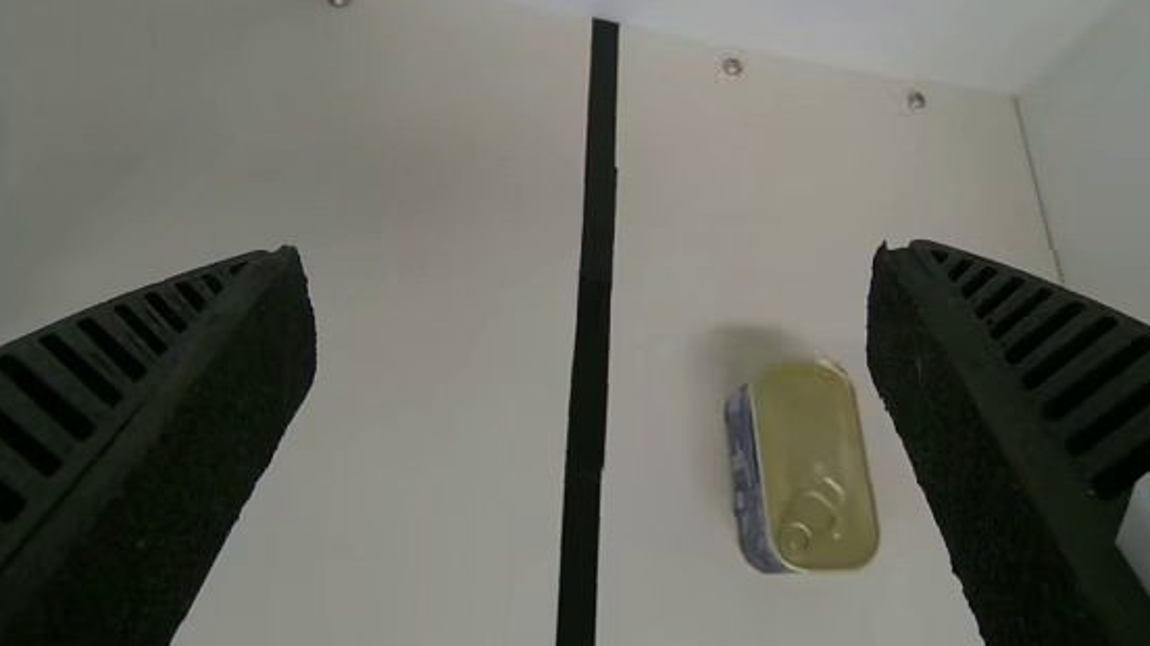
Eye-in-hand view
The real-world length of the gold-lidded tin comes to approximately 10 cm.
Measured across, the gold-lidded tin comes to 7 cm.
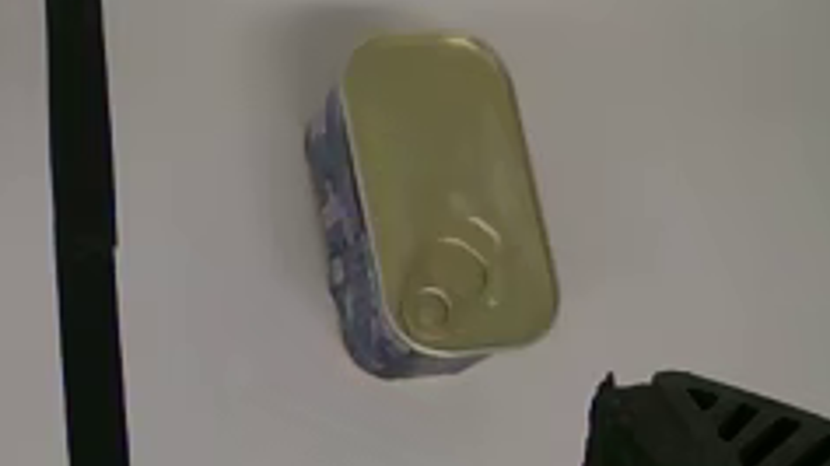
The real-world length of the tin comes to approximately 10 cm.
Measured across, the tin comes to 7 cm.
